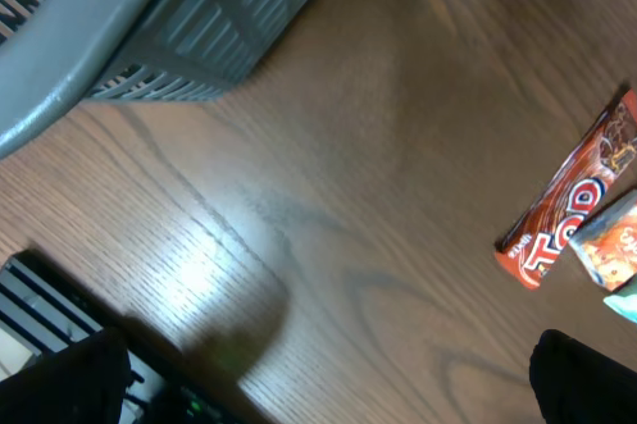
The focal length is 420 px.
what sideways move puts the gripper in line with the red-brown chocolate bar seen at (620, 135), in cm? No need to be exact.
For the red-brown chocolate bar seen at (620, 135): 24 cm to the right.

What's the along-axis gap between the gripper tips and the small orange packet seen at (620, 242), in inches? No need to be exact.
9 in in the pointing direction.

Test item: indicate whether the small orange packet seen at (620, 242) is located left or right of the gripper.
That's right.

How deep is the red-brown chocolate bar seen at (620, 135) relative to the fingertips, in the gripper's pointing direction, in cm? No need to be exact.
26 cm in the pointing direction.

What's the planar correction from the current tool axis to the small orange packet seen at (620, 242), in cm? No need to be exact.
Aligning the claw with the small orange packet seen at (620, 242) in the gripper's own frame takes 24 cm to the right and 10 cm down.

